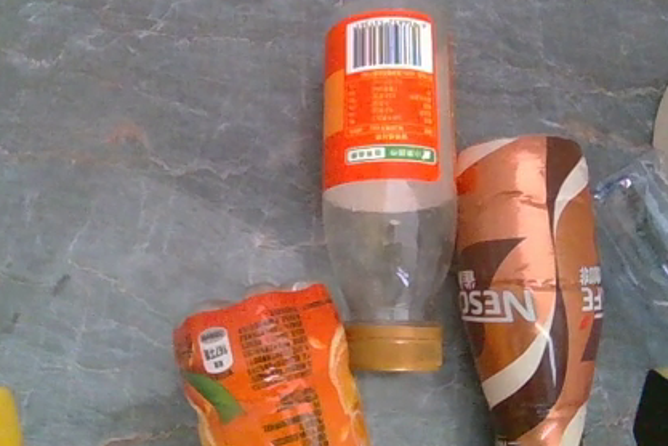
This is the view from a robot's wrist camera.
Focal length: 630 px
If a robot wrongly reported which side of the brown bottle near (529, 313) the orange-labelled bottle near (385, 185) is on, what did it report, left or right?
right
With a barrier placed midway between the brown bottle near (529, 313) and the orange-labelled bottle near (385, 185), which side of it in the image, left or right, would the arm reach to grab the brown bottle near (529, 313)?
right
